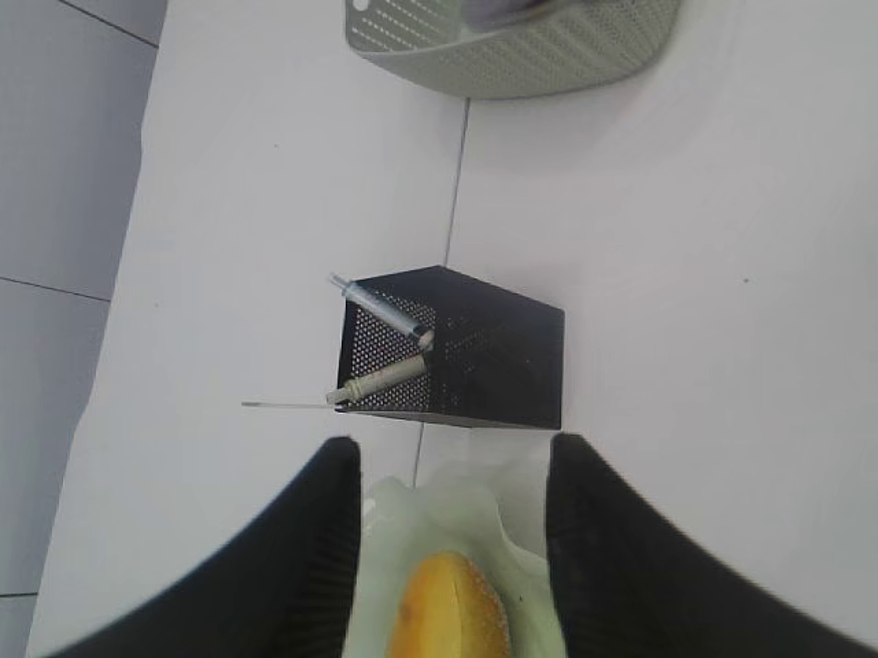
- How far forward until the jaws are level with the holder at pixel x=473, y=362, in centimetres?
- 19.8 centimetres
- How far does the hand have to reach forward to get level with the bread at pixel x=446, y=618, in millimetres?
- 160 millimetres
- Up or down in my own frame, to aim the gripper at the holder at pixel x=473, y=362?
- Down
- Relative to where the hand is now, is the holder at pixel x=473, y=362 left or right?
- Right
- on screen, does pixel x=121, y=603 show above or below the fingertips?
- Below
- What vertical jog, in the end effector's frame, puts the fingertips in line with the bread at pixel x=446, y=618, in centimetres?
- 19.5 centimetres down
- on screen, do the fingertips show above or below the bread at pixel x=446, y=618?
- Above
